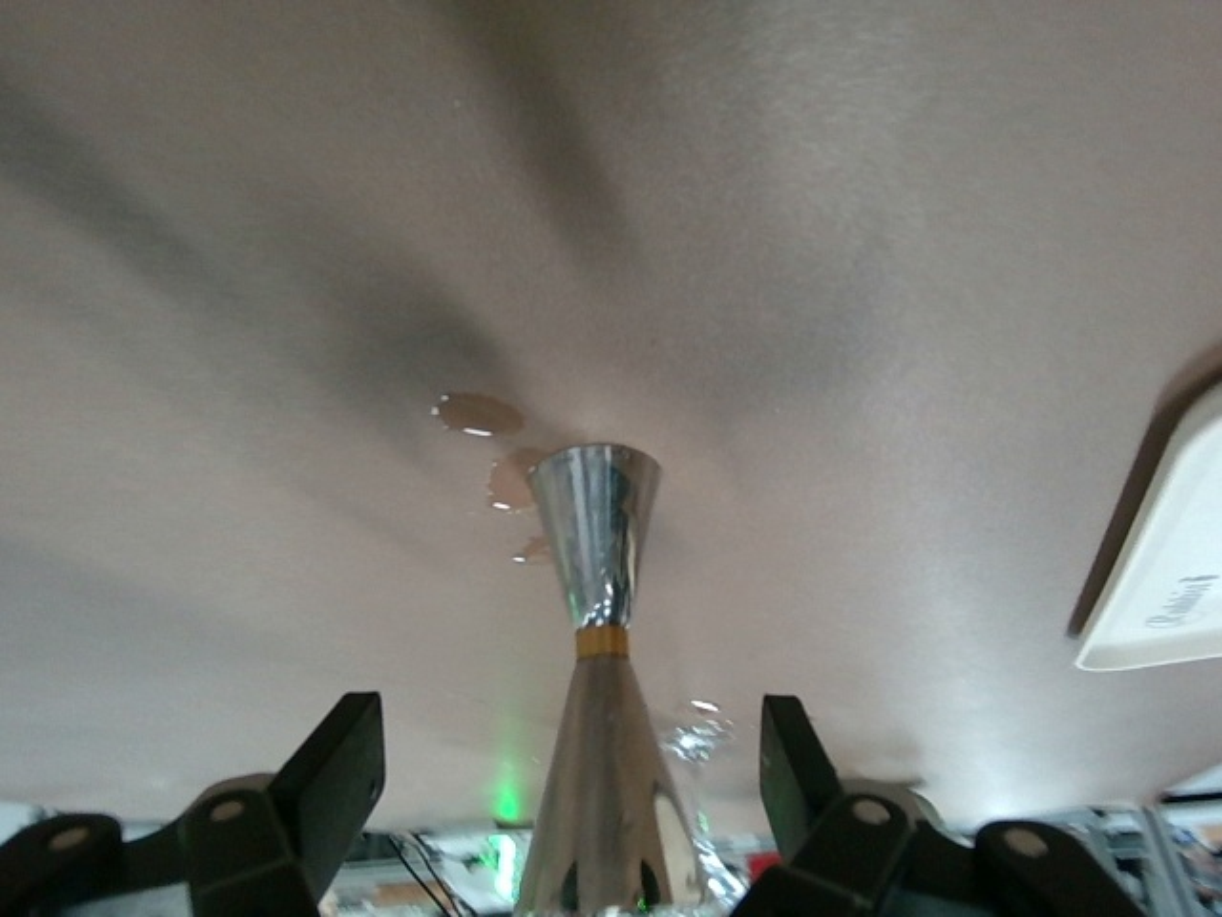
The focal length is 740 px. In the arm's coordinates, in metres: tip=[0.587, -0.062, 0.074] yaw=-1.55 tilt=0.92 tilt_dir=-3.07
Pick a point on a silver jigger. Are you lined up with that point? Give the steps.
Silver jigger: pixel (600, 610)
Going straight down, the gripper lands at: (570, 746)
Error right in the image ≈ 0.009 m
Error up in the image ≈ -0.022 m, after correcting for the viewing angle (in raw pixels, the point is above the landing spot)
Image right, in the arm's axes = (cos(yaw), sin(yaw)) = (cos(-1.55), sin(-1.55)) = (0.021, -1.000)
Image up, in the arm's axes = (-sin(yaw), cos(yaw)) = (1.000, 0.021)
Move = error right * image right + error up * image up = 0.009 * (0.021, -1.000) + (-0.022) * (1.000, 0.021) = (-0.022, -0.009) m
Goal = tip + move = (0.587, -0.062) + (-0.022, -0.009) = (0.565, -0.071) m
Length of the move = sqrt((-0.022)^2 + (-0.009)^2) = 0.024 m
Lined up (within 0.02 m)? 0.024 >= 0.02, so no
